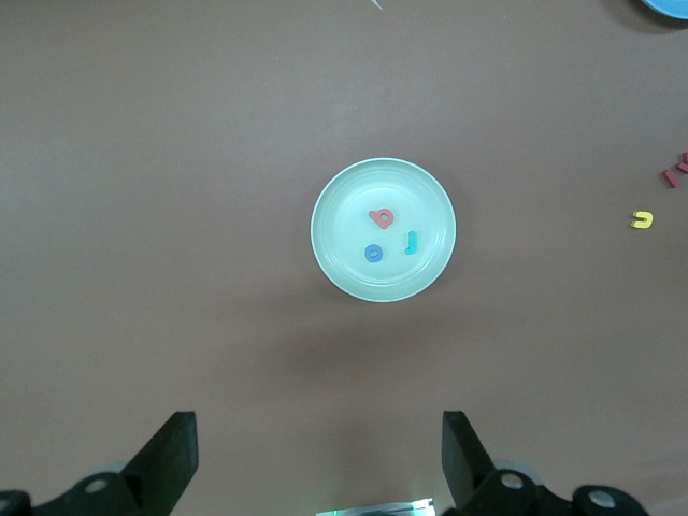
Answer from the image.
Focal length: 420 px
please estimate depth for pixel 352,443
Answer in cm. 65 centimetres
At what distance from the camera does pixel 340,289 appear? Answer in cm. 61 centimetres
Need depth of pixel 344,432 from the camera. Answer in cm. 65 centimetres
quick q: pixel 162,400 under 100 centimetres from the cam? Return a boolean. True
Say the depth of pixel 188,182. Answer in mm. 581 millimetres
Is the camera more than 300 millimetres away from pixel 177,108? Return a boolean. True
